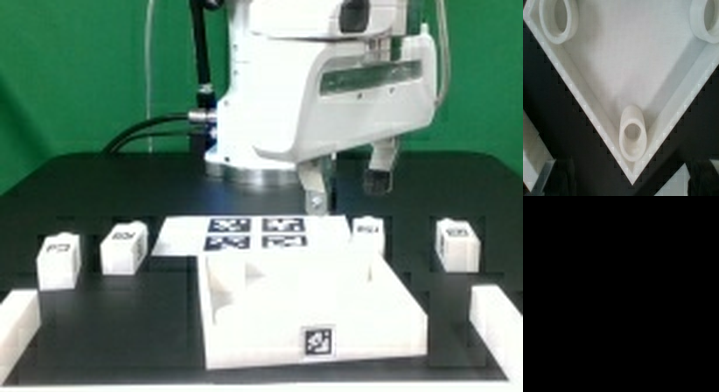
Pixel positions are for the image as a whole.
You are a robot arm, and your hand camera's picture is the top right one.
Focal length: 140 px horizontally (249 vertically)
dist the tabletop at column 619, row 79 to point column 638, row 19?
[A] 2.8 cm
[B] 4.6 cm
[B]
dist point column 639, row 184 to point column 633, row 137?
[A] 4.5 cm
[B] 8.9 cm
[A]
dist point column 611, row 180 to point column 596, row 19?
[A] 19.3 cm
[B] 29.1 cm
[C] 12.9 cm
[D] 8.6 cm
[C]
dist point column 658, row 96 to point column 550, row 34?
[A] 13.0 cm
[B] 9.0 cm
[A]
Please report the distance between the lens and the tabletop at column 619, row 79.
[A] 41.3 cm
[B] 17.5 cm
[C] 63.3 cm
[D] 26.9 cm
[B]
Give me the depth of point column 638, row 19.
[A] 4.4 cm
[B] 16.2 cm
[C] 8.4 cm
[B]
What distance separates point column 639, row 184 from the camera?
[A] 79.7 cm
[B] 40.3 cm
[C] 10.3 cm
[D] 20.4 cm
[D]
